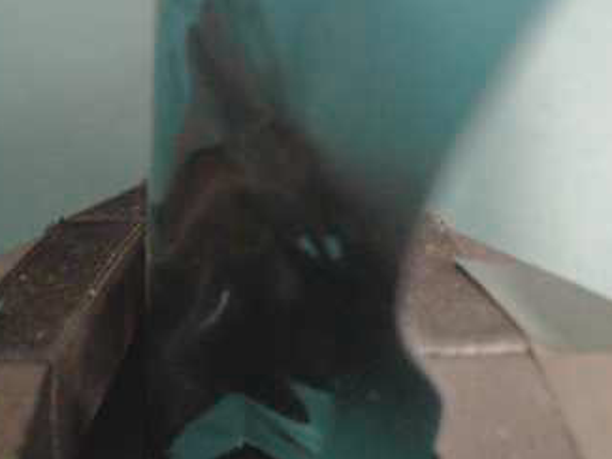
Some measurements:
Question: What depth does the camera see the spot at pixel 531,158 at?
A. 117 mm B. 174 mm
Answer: B

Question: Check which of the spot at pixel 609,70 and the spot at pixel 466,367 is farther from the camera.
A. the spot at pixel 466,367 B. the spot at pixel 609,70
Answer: B

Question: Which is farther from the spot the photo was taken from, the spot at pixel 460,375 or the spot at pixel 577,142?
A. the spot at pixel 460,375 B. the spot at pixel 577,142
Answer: B

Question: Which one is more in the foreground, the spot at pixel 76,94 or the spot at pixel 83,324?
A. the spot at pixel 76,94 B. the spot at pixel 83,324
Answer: B

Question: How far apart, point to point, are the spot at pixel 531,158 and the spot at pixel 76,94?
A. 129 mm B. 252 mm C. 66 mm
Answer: C

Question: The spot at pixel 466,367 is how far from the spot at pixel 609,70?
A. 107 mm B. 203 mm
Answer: A

